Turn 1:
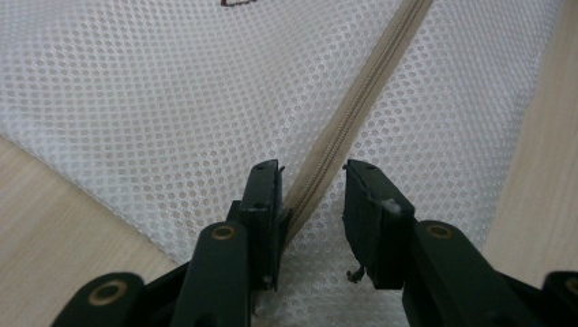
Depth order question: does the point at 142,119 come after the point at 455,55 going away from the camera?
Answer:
No
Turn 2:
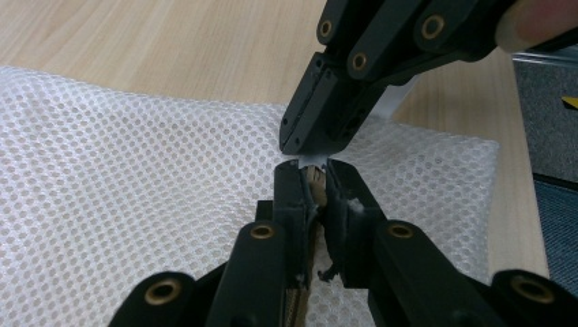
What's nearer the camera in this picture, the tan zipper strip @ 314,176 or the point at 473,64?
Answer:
The tan zipper strip @ 314,176
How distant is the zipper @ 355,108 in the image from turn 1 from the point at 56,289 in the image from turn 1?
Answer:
~150 mm
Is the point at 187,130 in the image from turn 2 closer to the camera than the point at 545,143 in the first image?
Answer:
Yes
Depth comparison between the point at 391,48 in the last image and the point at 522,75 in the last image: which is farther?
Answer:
The point at 522,75 in the last image
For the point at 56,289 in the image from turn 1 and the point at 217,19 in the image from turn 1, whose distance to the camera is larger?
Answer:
The point at 217,19 in the image from turn 1
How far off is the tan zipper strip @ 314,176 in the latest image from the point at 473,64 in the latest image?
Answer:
~116 mm
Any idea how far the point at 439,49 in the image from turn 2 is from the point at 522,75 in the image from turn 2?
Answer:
~1253 mm
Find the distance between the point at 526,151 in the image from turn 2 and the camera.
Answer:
~131 mm
